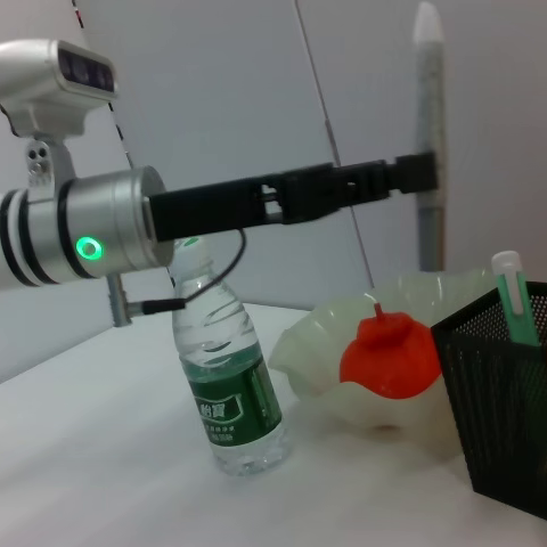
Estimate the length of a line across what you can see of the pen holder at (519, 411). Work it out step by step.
Real span ≈ 13.0 cm
Edge pixels: (497, 277), (497, 500)
Apparent span = 500 - 277 = 223 px
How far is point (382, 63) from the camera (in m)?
0.592
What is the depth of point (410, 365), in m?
0.505
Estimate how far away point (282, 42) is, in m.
0.675
